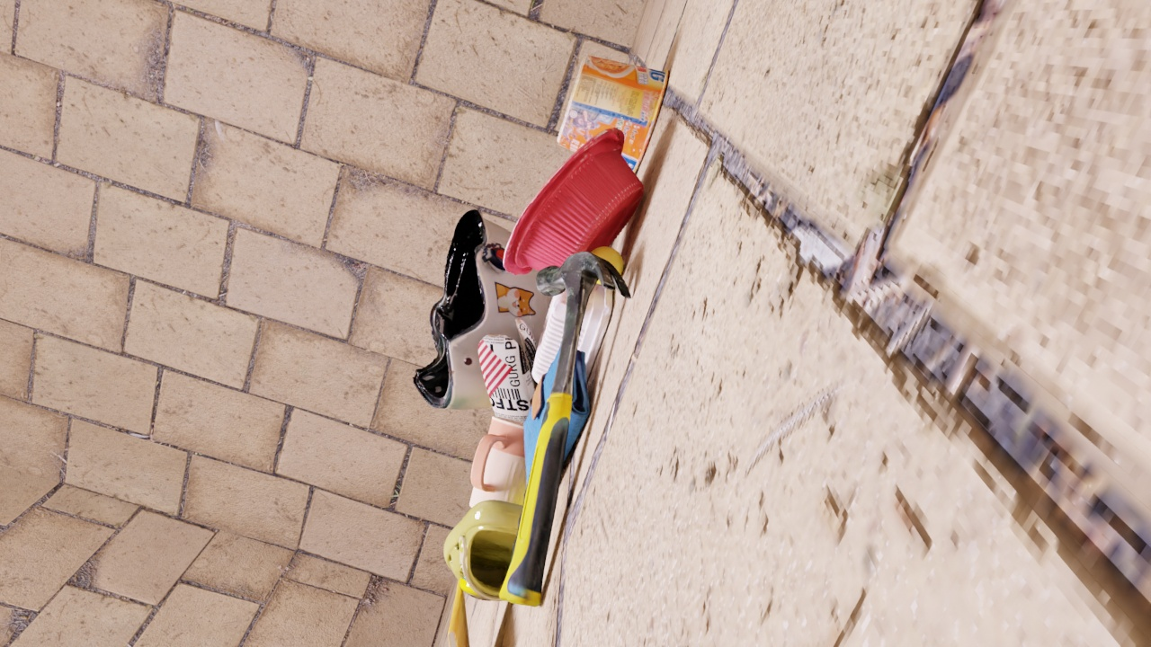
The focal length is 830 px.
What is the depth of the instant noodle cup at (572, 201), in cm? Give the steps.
Endpoints: (623, 134), (504, 269)
Actual size: about 19.4 cm
Size in the image = sqrt((623 - 504)^2 + (269 - 134)^2) = 180 px
Distance from the camera = focal length * actual size / size in the image = 830 * 19.4 / 180 = 89.5 cm
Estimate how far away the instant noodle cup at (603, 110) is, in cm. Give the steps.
Endpoints: (664, 71), (632, 170)
Actual size: about 13.8 cm
Size in the image = sqrt((664 - 632)^2 + (170 - 71)^2) = 104 px
Distance from the camera = focal length * actual size / size in the image = 830 * 13.8 / 104 = 110.1 cm
